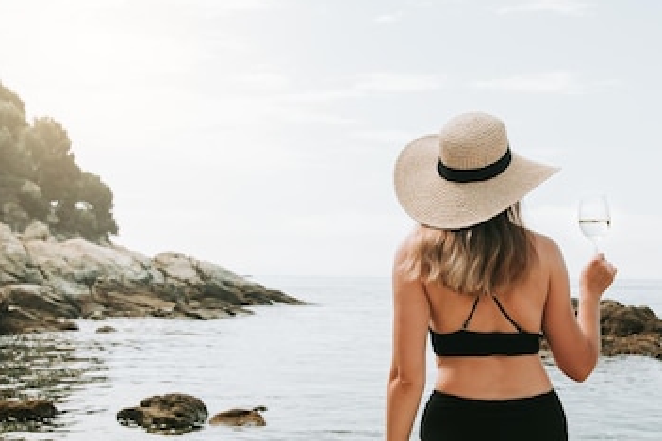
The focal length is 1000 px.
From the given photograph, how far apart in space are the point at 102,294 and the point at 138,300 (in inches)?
89.1

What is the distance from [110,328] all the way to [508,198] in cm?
4241

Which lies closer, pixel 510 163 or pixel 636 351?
pixel 510 163

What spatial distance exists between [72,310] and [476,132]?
155 ft

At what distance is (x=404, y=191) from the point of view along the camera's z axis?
16.3 feet

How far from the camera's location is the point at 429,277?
185 inches

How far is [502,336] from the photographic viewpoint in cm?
470

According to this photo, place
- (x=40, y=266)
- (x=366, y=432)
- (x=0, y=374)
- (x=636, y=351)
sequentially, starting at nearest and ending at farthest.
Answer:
(x=366, y=432), (x=0, y=374), (x=636, y=351), (x=40, y=266)

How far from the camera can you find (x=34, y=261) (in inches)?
2213

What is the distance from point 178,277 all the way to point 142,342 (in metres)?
30.0

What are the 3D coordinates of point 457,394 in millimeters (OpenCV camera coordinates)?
(609, 842, 4757)

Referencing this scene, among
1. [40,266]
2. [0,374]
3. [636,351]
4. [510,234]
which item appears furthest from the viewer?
[40,266]

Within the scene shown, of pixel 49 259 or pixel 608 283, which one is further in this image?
pixel 49 259

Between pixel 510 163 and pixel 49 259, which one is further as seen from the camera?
pixel 49 259

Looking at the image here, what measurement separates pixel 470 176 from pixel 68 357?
96.6 ft

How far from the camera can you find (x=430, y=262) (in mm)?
4722

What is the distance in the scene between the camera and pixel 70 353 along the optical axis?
3385 cm

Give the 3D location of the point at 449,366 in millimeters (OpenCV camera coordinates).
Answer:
(575, 709, 4789)

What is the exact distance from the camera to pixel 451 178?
190 inches

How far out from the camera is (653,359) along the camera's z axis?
34.7m

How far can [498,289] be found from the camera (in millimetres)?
4630

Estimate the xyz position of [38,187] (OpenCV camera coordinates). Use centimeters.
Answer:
(-2146, -238, 7659)

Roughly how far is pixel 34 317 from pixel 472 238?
42047mm
